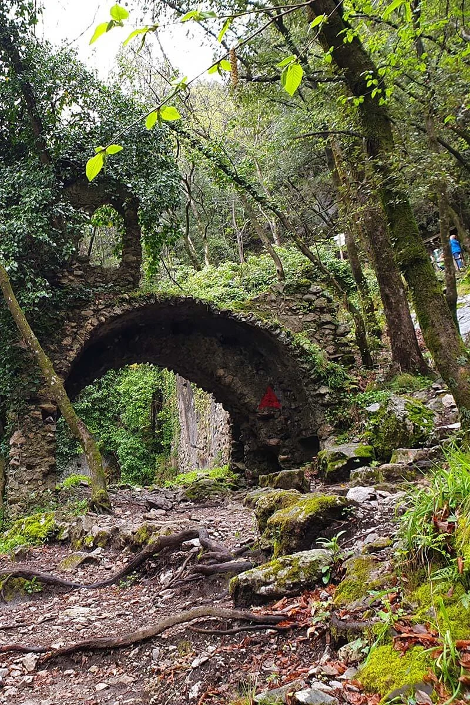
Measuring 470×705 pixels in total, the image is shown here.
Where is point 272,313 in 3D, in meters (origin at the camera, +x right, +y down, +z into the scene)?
(0.87, -0.91, 10.25)

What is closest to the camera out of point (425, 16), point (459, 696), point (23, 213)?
point (459, 696)

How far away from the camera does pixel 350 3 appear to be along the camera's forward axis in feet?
18.6

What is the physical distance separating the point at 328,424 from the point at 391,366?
178 cm

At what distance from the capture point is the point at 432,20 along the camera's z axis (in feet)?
20.4

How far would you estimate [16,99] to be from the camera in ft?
29.6

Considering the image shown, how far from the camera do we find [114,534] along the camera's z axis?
5988 millimetres

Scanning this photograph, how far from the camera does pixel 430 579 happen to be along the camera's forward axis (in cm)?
194

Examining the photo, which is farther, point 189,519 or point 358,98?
point 189,519

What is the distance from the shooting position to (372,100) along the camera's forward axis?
463 centimetres

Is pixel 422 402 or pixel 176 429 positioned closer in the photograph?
pixel 422 402

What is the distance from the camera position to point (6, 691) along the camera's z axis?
2.75m

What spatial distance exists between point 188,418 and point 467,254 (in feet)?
39.7

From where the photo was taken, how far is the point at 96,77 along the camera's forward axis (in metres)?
9.62

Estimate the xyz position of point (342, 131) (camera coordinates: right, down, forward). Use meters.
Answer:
(1.55, -3.18, 6.36)

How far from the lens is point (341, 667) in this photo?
1908 millimetres

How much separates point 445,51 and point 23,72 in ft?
25.2

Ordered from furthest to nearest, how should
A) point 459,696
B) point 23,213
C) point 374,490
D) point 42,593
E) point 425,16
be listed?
point 23,213 → point 425,16 → point 42,593 → point 374,490 → point 459,696

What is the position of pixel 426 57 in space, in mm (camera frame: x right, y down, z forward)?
(2646, -4076, 6113)

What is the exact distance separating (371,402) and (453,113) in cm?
500

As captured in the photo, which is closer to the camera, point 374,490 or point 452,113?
point 374,490

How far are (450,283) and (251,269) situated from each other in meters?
6.56

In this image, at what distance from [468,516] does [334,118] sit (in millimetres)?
7134
